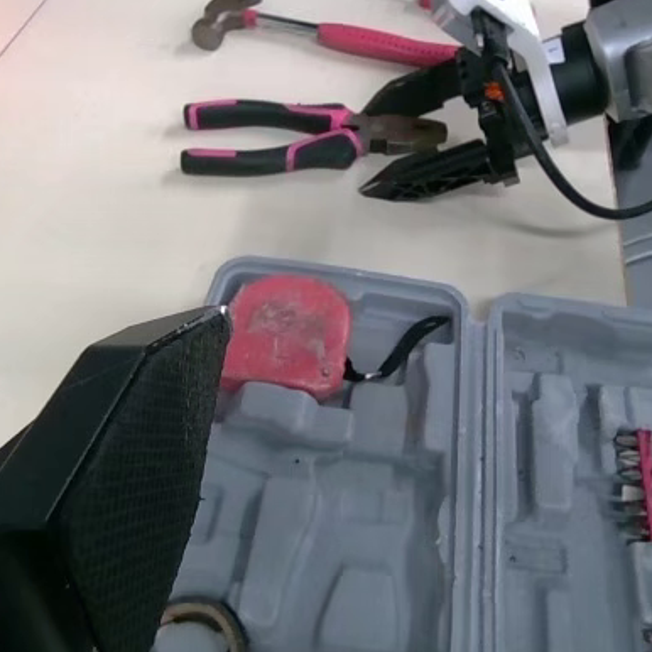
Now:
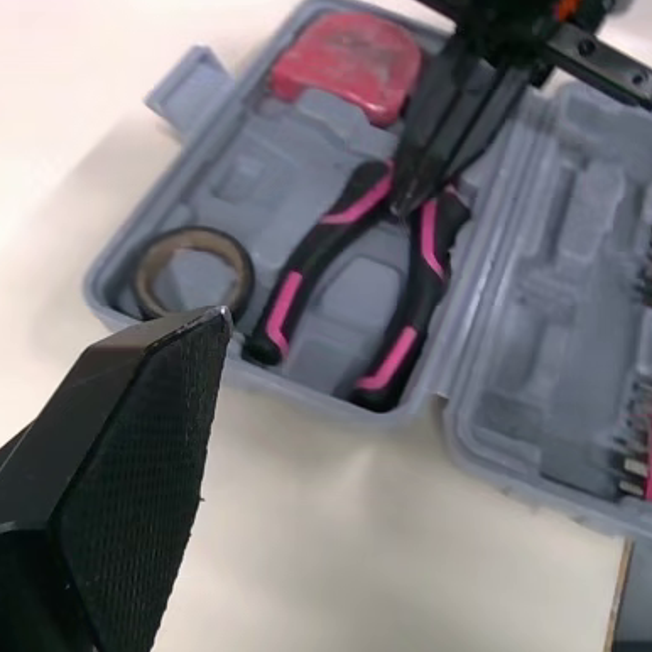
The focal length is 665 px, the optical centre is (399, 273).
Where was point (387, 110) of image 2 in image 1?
[332, 386]
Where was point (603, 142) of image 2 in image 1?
[546, 356]
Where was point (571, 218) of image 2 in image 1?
[540, 463]
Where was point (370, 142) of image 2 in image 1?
[324, 428]
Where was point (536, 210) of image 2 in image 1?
[505, 464]
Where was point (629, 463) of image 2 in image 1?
out of view
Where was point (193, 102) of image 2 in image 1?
hidden
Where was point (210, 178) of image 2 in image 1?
hidden
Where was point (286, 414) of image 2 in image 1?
out of view
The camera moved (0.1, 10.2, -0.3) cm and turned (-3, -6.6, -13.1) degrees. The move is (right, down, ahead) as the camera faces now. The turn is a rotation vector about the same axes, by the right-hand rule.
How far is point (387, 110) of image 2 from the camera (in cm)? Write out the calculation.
Same point in image 1: (332, 386)
Lens distortion: small
Corrected for the turn = (332, 386) rotated by (3, 6.6, 13.1) degrees = (389, 341)
Parallax in y = 341 − 110 = 231 px
Pixels from centre = 341 − 273 = 68 px
Depth = (focal length × move down − pixels from centre × move ahead) / parallax = (665 × 10.2 − 68 × (-0.3)) / 231 = (6783 − (-20.4)) / 231 = 6803.4 / 231 = 29.5 cm
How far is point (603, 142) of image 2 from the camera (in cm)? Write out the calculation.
Same point in image 1: (546, 356)
Lens distortion: small
Corrected for the turn = (546, 356) rotated by (3, 6.6, 13.1) degrees = (607, 364)
Parallax in y = 364 − 142 = 222 px
Pixels from centre = 364 − 273 = 91 px
Depth = (focal length × move down − pixels from centre × move ahead) / parallax = (665 × 10.2 − 91 × (-0.3)) / 222 = (6783 − (-27.3)) / 222 = 6810.3 / 222 = 30.7 cm
